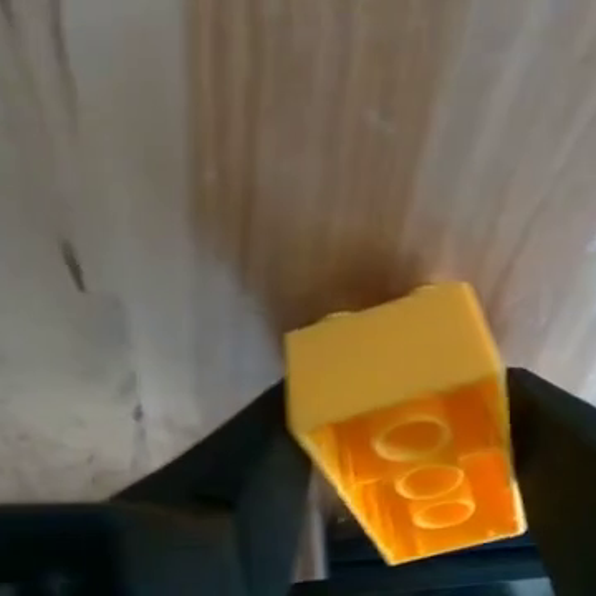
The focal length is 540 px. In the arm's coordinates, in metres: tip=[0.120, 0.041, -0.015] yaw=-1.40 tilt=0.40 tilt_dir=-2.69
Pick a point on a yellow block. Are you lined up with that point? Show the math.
Yellow block: at (399, 434)
Where the gripper would land: (411, 389)
Error right in the image: about -0.007 m
Error up in the image: about 0.016 m (measured parallel to the ground, though from here the point appears below the landing spot)
Image right, in the arm's axes = (cos(yaw), sin(yaw)) = (cos(-1.40), sin(-1.40)) = (0.170, -0.985)
Image up, in the arm's axes = (-sin(yaw), cos(yaw)) = (0.985, 0.170)
Move = error right * image right + error up * image up = -0.007 * (0.170, -0.985) + 0.016 * (0.985, 0.170) = (0.015, 0.010) m
New position = tip + move = (0.120, 0.041) + (0.015, 0.010) = (0.135, 0.051) m
Length of the move = sqrt(0.015^2 + 0.010^2) = 0.018 m
Lined up (within 0.02 m)? 0.018 < 0.02, so yes
